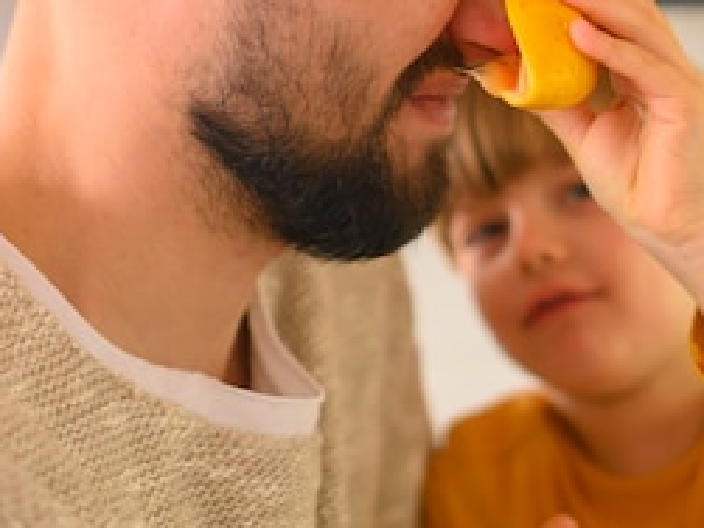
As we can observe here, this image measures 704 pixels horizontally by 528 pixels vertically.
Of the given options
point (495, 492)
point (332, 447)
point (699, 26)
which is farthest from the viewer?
point (699, 26)

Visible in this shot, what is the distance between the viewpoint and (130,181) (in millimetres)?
1031

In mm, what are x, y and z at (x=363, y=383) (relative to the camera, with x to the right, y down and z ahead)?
(8, 81, 1384)

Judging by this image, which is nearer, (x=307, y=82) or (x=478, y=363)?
(x=307, y=82)

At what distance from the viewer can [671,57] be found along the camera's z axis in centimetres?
106

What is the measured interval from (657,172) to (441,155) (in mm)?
117

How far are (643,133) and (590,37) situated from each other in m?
0.08

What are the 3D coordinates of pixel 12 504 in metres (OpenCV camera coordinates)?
(-0.14, 0.10, 0.88)

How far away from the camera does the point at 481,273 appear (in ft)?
4.63

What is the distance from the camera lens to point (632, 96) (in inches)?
43.2

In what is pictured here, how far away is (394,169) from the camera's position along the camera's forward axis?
105cm

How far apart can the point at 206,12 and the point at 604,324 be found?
1.45ft

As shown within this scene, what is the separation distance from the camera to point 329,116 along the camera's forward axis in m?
1.03

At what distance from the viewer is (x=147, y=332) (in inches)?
41.4

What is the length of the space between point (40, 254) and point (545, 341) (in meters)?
0.45

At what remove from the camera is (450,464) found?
57.7 inches

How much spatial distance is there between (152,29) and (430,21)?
5.5 inches

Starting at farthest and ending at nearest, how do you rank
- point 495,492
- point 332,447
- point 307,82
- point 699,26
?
point 699,26, point 495,492, point 332,447, point 307,82

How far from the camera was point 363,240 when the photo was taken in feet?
3.45

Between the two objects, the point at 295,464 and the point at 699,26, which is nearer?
the point at 295,464

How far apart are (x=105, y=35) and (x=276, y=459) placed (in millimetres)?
246

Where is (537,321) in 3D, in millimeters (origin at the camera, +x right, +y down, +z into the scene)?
(125, 39, 1372)

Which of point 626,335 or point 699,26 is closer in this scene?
point 626,335
